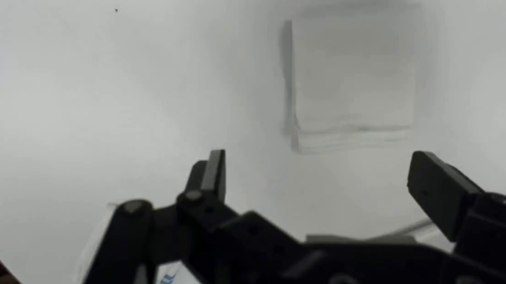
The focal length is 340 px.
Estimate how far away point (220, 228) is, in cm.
9.5
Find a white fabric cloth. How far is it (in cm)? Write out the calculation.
Pixel: (355, 44)
Opposite edges: (353, 9), (358, 146)
Apparent size = √((358 - 353)² + (146 - 9)²) = 137 px
Physical size ≈ 18.1 cm
Distance = focal length · physical size / apparent size = 340 · 18.1 / 137 = 44.9 cm
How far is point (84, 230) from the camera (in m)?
0.551
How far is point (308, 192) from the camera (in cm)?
50.2
